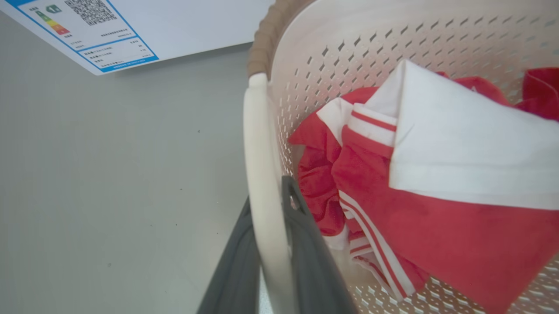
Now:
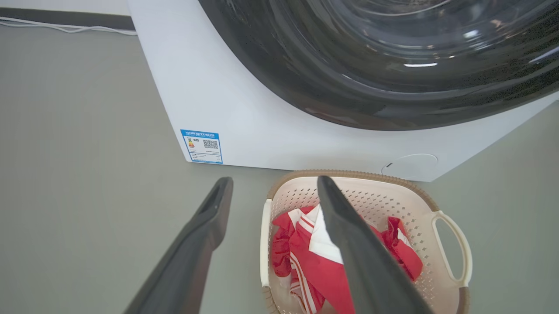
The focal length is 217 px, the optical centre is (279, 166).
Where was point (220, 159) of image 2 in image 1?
[146, 49]
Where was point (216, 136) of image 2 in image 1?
out of view
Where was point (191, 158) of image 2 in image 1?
[96, 67]
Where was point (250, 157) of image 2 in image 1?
[200, 22]
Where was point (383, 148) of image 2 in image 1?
out of view
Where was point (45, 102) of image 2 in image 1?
out of view
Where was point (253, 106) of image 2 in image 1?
out of view
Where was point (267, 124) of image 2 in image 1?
out of view
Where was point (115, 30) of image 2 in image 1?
out of view
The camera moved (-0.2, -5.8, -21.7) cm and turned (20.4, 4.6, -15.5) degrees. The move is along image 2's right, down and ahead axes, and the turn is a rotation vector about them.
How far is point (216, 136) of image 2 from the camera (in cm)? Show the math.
In image 1: out of view, so can't triangulate
Estimated depth ~ 38.7 cm
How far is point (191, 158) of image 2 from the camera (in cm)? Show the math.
In image 1: (96, 67)
Lens distortion: too large to triangulate
Estimated depth ~ 45.2 cm
